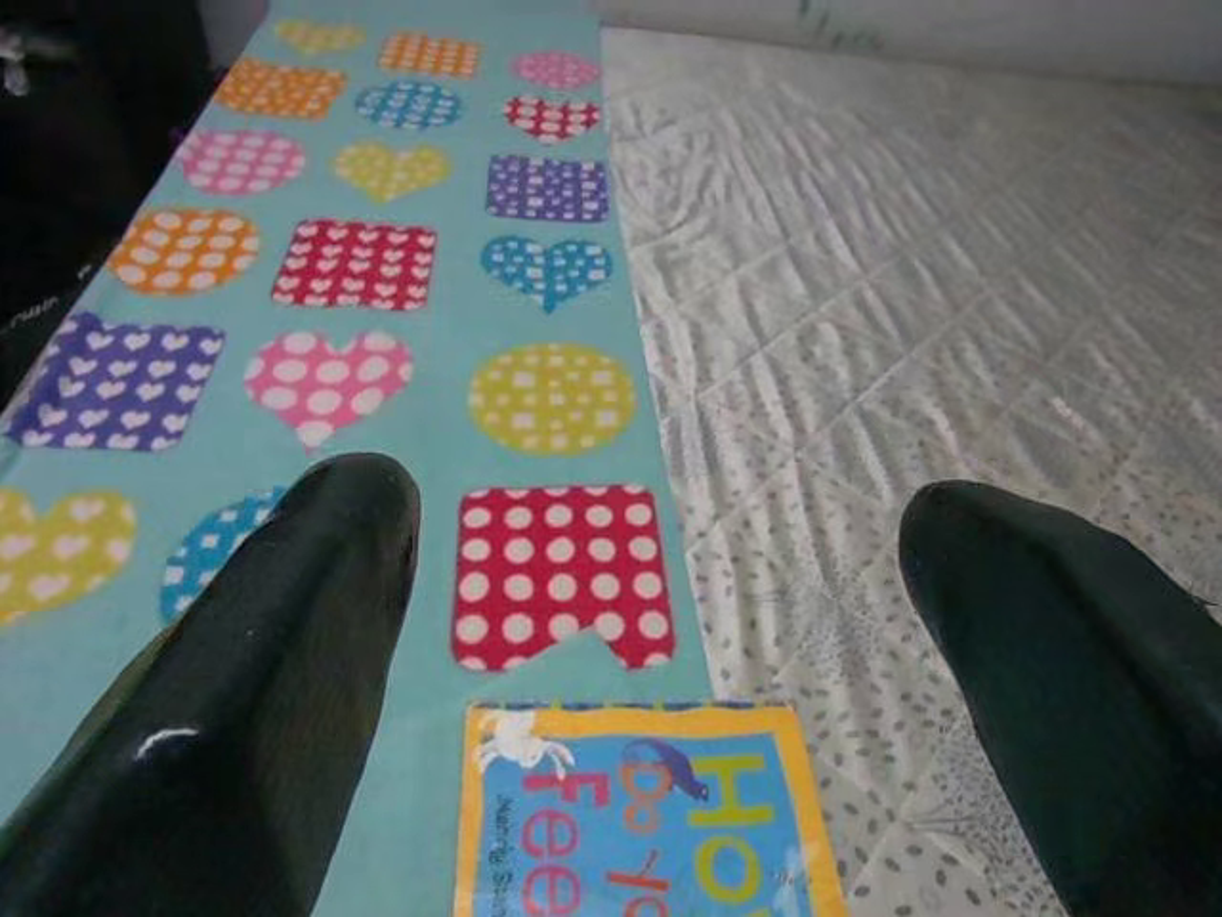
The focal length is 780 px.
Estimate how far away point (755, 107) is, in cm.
108.7
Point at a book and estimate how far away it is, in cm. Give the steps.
Pixel: (650, 816)
Edges: (461, 810), (820, 810)
Span in pixels = 820 - 461 = 359 px
Actual span ≈ 18.0 cm
Distance from the camera = focal length × actual span / span in pixels = 780 × 18.0 / 359 = 39.1 cm
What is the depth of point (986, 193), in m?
0.986
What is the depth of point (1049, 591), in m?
0.073
